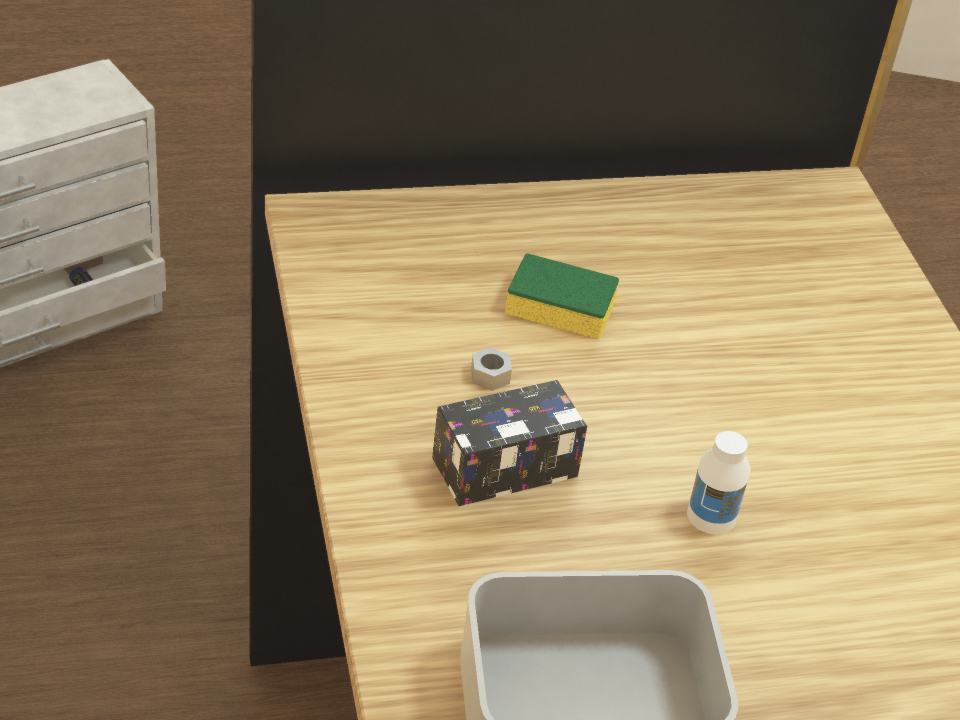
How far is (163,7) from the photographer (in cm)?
395.1

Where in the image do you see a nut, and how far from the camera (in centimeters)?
[492, 362], 174.6 centimeters

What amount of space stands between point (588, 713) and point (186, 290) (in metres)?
1.936

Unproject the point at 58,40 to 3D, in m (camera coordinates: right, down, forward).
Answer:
(-0.947, -0.717, 3.806)

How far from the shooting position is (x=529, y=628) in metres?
1.486

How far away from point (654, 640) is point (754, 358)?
16.36 inches

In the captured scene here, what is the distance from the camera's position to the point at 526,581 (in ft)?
4.734

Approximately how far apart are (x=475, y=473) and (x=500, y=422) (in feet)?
0.177

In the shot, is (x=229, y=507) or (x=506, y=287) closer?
(x=506, y=287)

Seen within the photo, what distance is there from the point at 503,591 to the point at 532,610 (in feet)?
0.126

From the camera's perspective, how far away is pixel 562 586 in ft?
4.764

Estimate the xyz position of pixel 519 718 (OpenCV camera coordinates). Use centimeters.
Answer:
(3.3, 30.1, 142.4)

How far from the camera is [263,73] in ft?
6.145

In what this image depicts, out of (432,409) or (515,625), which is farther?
(432,409)

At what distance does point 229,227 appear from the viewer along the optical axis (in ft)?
11.029

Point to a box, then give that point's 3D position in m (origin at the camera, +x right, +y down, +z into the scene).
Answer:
(508, 442), at (0.026, 0.077, 1.573)

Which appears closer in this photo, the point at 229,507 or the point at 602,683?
the point at 602,683

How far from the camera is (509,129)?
1993 mm

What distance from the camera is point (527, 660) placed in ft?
4.825
